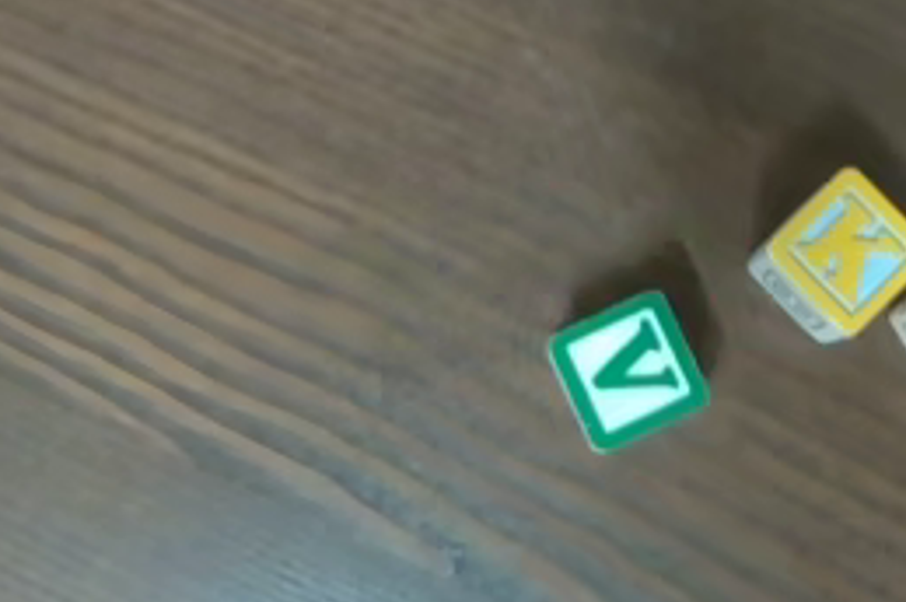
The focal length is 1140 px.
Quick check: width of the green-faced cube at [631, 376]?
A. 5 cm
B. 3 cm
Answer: B
